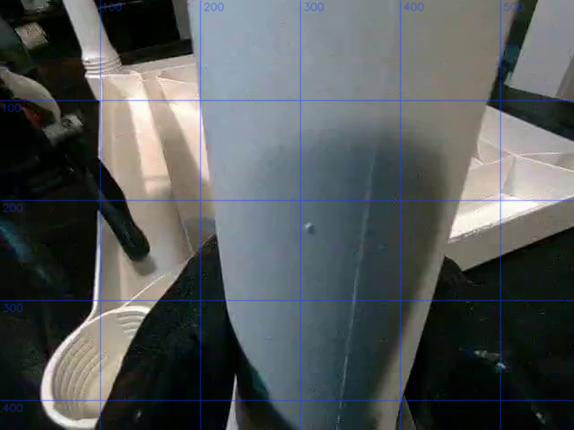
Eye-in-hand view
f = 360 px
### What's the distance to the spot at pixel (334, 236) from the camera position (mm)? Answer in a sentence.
It's about 52 millimetres away.

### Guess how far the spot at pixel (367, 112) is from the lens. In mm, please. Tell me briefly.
44 millimetres, roughly.

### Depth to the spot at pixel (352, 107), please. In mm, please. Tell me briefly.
Somewhere near 44 millimetres.

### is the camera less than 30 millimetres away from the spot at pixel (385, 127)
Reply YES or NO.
NO

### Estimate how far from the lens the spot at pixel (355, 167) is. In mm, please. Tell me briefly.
Roughly 47 millimetres.

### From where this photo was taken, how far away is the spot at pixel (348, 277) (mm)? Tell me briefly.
Around 55 millimetres.

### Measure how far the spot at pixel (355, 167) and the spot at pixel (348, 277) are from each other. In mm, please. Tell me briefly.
Close to 18 millimetres.

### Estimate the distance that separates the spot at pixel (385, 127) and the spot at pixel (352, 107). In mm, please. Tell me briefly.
Estimated: 5 millimetres.

